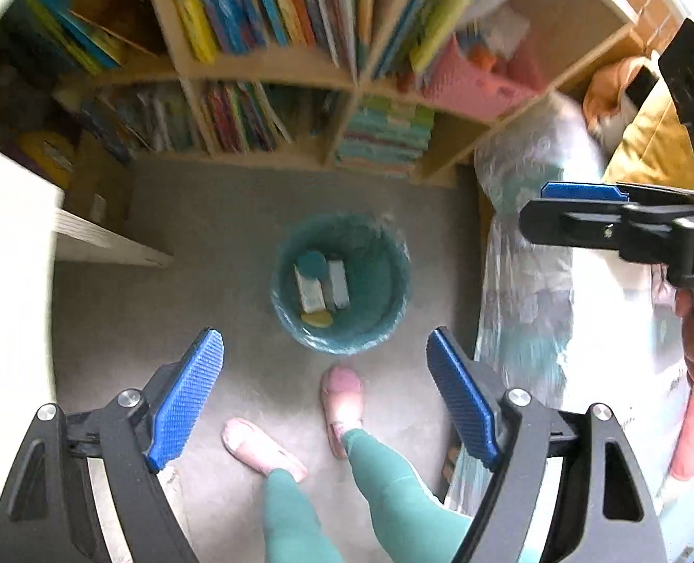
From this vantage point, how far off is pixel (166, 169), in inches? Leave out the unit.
27

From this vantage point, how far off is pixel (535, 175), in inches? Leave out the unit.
21

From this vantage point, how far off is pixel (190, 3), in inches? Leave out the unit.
10

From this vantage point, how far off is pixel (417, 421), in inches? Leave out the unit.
33

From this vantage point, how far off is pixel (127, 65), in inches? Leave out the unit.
13

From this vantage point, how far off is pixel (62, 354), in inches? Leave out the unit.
23

